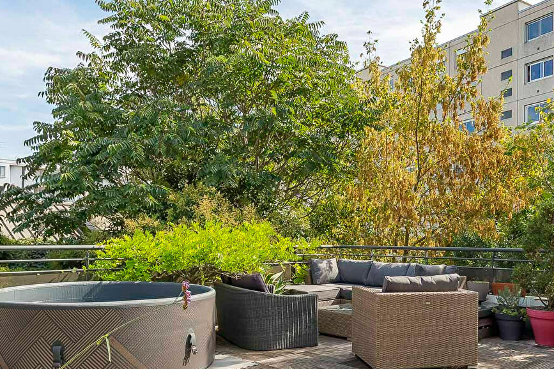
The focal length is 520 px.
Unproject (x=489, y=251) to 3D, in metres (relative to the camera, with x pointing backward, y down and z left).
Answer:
(-6.77, 0.92, -2.91)

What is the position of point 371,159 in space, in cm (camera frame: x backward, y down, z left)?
(-940, -43, -174)

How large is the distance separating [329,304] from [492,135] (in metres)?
4.52

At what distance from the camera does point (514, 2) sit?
868 inches

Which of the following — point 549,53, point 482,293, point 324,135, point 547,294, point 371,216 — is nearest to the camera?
point 547,294

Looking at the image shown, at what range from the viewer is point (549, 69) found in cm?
2024

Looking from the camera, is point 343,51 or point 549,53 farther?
point 549,53

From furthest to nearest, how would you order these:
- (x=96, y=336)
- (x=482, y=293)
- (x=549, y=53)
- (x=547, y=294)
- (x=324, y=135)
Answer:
(x=549, y=53)
(x=324, y=135)
(x=482, y=293)
(x=547, y=294)
(x=96, y=336)

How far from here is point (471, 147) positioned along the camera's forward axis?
8.65m

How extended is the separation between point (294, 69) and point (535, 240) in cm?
847

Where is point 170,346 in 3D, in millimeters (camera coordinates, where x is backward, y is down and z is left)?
(-3943, 1233, 792)

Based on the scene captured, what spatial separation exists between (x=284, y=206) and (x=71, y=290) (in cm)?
871

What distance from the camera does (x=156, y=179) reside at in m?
12.6

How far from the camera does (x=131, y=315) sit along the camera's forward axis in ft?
12.3

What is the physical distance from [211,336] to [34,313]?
4.57 feet

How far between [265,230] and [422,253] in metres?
3.65

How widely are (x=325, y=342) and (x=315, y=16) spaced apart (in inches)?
413

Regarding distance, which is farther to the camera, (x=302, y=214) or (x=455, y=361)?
(x=302, y=214)

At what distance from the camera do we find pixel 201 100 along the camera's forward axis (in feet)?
44.4

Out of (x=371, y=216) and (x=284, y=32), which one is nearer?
(x=371, y=216)

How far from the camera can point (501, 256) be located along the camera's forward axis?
754 cm

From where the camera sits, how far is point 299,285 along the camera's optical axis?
289 inches

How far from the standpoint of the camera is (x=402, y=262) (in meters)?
9.10
